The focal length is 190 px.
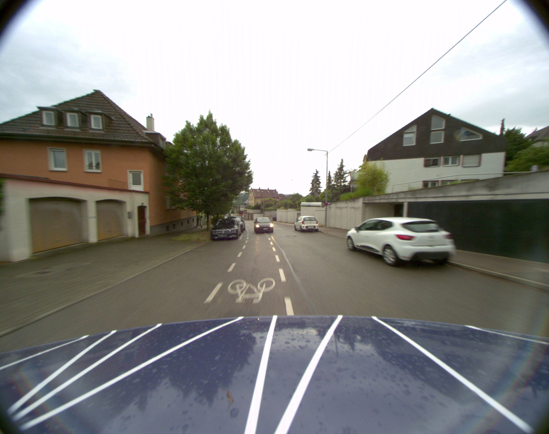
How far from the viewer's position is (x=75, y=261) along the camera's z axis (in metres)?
7.09

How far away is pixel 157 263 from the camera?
736cm

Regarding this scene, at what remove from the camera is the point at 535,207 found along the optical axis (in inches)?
225

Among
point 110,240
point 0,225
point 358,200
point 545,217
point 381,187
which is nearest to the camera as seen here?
point 545,217

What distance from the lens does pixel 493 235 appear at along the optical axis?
6.72 meters

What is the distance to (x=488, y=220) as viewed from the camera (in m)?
6.90

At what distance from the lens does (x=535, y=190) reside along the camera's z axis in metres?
5.67

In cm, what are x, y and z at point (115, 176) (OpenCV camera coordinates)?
(-1106, -293, 1336)

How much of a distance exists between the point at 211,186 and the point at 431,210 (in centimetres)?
1425

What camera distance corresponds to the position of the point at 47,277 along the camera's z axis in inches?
217

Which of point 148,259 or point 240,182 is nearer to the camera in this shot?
point 148,259

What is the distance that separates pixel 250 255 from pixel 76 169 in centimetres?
1395

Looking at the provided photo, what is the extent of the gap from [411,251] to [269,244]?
24.8 feet

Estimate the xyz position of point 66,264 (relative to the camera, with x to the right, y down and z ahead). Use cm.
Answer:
(-724, 158, 669)

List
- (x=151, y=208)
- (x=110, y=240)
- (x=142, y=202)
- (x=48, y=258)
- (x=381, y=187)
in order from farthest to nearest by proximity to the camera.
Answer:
(x=381, y=187), (x=151, y=208), (x=142, y=202), (x=110, y=240), (x=48, y=258)

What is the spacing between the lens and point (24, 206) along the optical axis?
6513 mm

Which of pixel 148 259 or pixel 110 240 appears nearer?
pixel 148 259

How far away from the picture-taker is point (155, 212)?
14796mm

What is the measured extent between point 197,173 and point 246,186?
4.49 m

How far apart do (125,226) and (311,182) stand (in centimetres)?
5140

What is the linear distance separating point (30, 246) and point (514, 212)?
54.0 feet

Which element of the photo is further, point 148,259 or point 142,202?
point 142,202

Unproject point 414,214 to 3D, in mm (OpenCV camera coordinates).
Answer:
(7365, -265, 10190)
